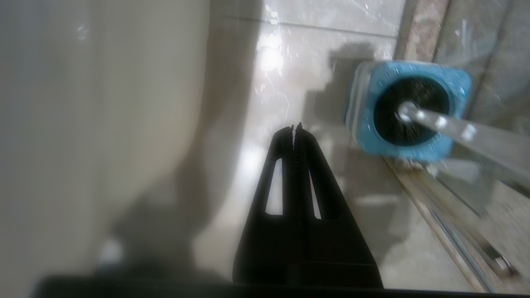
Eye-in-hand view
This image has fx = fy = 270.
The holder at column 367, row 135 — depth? 295 millimeters
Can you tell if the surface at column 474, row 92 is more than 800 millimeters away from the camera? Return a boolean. false
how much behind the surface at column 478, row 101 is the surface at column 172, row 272 230 millimeters
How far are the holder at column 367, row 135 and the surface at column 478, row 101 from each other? 251 millimeters
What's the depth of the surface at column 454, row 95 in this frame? 269 millimeters
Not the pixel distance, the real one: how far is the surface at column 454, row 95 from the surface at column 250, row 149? 327 millimeters
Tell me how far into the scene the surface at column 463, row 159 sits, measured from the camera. 281 millimeters
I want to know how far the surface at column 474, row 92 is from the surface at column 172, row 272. 708 millimeters
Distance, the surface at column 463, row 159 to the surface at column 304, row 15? 312 millimeters
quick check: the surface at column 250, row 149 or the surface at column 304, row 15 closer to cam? the surface at column 304, row 15
